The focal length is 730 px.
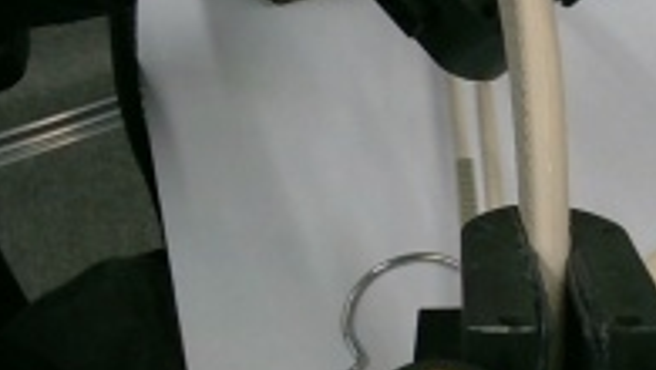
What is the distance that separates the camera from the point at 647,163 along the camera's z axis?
0.253 meters

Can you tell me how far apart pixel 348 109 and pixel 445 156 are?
52mm

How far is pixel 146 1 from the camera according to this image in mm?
403

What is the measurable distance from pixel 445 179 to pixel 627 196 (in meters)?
0.067

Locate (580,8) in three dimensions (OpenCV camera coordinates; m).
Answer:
(0.115, -0.081, 0.322)

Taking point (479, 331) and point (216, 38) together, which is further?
point (216, 38)

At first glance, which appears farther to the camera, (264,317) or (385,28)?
(385,28)

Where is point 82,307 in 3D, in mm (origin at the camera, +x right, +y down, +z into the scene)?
(-126, 66, 414)

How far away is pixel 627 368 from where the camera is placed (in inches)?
2.78

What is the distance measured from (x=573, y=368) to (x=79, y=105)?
5.112ft

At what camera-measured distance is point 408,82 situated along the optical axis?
313 millimetres

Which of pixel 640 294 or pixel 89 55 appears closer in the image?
pixel 640 294

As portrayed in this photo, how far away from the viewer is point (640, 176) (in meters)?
0.249

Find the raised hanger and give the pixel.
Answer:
[536, 75]

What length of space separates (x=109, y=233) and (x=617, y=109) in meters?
1.119

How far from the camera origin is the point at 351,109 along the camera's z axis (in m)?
0.310

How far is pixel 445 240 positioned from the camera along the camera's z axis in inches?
9.89

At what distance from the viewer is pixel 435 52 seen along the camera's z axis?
151 mm
